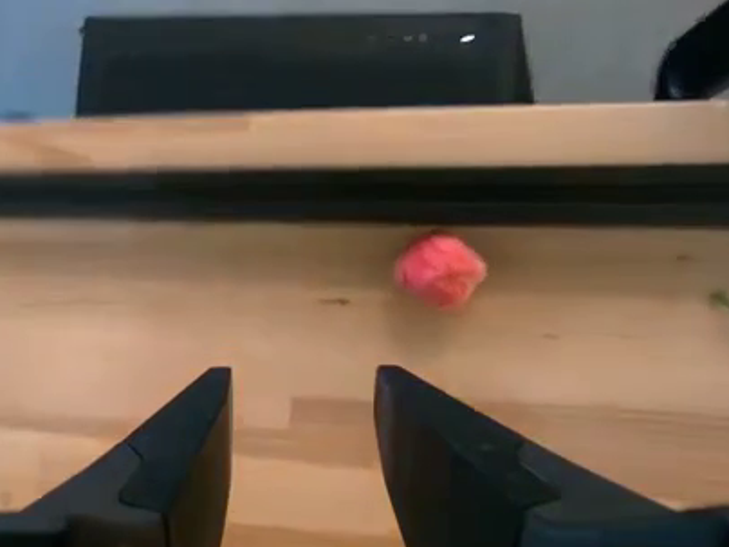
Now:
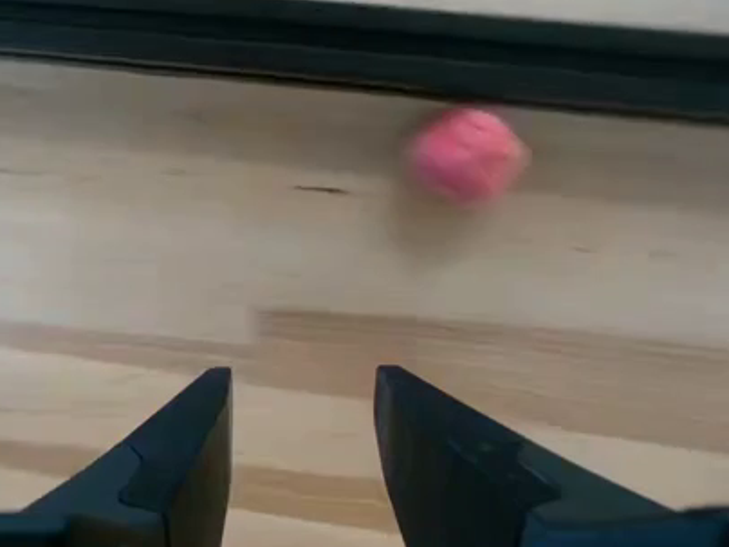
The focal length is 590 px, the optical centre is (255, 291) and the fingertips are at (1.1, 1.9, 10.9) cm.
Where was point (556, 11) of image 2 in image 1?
[492, 160]
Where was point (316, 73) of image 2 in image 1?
[316, 216]
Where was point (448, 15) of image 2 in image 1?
[410, 167]
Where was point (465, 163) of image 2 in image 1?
[434, 278]
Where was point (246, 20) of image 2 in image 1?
[259, 185]
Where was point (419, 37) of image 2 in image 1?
[390, 185]
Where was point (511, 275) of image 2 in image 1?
[492, 360]
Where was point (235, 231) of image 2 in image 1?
[266, 339]
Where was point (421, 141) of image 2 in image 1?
[401, 261]
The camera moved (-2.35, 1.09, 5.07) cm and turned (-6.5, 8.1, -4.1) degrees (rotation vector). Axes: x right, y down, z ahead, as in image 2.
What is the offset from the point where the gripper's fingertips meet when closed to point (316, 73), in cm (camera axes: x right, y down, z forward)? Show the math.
Match in image 1: (316, 216)
Lens distortion: small
Corrected for the turn = (316, 216) rotated by (6.5, -8.1, 4.1) degrees = (240, 149)
Shift in x = 240 − 316 = -76 px
Pixels from centre = 240 − 255 = -15 px
Depth = (focal length × move right − pixels from centre × move ahead) / shift = (590 × (-2.35) − (-15) × 5.07) / (-76) = (-1386.5 − (-76.05)) / (-76) = -1310.45 / (-76) = 17.2 cm
Right of the camera = (x − centre x) × depth / focal length = (316 − 255) × 17.2 / 590 = 1.8 cm
Down from the camera = (y − centre y) × depth / focal length = (73 − 291) × 17.2 / 590 = -6.4 cm
From the fingertips = (right, down, depth) − fingertips = (1.8, -6.4, 17.2) − (1.1, 1.9, 10.9) = (0.7, -8.3, 6.3) cm
Is that point where the fingertips would close? no
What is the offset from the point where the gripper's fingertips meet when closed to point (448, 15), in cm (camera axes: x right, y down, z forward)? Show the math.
Match in image 1: (410, 167)
Lens distortion: small
Corrected for the turn = (410, 167) rotated by (6.5, -8.1, 4.1) degrees = (337, 108)
Shift in x = 337 − 448 = -111 px
Pixels from centre = 337 − 255 = 82 px
Depth = (focal length × move right − pixels from centre × move ahead) / shift = (590 × (-2.35) − 82 × 5.07) / (-111) = (-1386.5 − 415.74) / (-111) = -1802.24 / (-111) = 16.2 cm
Right of the camera = (x − centre x) × depth / focal length = (448 − 255) × 16.2 / 590 = 5.3 cm
Down from the camera = (y − centre y) × depth / focal length = (15 − 291) × 16.2 / 590 = -7.6 cm
From the fingertips = (right, down, depth) − fingertips = (5.3, -7.6, 16.2) − (1.1, 1.9, 10.9) = (4.2, -9.5, 5.3) cm
Is that point where the fingertips would close? no
